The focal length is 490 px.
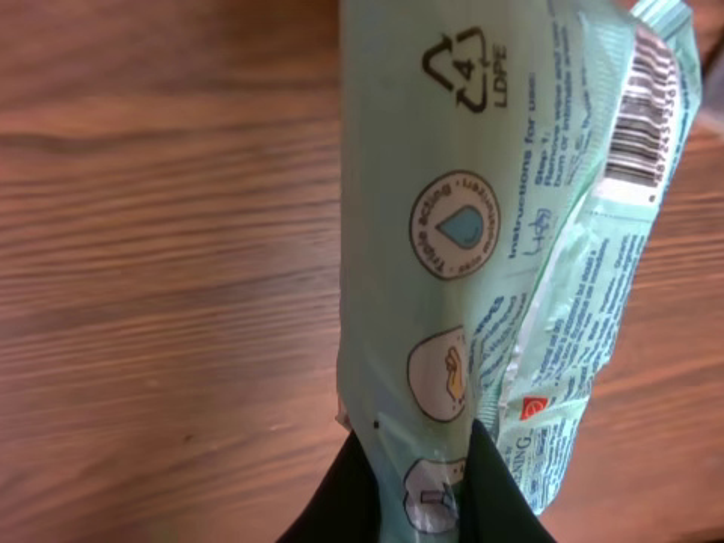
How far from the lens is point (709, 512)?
0.999 feet

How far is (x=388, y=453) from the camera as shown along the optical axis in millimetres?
67

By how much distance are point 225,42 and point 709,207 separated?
0.176 m

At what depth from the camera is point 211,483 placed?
27.1 cm

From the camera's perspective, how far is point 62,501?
0.912 feet

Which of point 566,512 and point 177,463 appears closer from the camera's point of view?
point 177,463

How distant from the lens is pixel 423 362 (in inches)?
2.45

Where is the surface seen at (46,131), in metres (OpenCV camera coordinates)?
(-0.096, -0.043, 0.159)

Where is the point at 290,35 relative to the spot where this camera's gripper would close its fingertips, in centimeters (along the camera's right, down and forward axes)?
(-2.9, -10.1, 4.7)

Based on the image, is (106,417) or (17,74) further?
(106,417)

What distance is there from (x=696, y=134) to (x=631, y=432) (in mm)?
167

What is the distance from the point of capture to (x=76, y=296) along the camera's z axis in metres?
0.196

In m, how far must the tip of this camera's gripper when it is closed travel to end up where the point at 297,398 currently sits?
0.145

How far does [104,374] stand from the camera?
0.221 metres

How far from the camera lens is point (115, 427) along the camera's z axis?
0.795 feet

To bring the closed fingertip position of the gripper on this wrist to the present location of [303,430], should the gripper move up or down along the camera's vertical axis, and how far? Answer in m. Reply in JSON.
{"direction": "down", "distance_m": 0.045}

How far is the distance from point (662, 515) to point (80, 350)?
0.352 meters

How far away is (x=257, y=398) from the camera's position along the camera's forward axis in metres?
0.232

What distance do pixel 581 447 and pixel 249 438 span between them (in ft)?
0.580

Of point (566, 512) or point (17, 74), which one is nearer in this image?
point (17, 74)

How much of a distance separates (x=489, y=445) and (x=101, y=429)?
224 millimetres

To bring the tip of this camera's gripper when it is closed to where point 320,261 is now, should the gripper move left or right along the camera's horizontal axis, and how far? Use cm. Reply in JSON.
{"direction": "left", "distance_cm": 2.4}

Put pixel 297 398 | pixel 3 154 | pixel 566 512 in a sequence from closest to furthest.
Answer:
pixel 3 154
pixel 297 398
pixel 566 512

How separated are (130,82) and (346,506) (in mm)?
138

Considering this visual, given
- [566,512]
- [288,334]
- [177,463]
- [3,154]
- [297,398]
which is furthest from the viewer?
[566,512]

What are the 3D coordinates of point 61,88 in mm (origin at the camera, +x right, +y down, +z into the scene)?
(-87, -53, 151)

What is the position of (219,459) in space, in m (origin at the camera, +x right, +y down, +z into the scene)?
(-0.072, 0.096, 0.258)
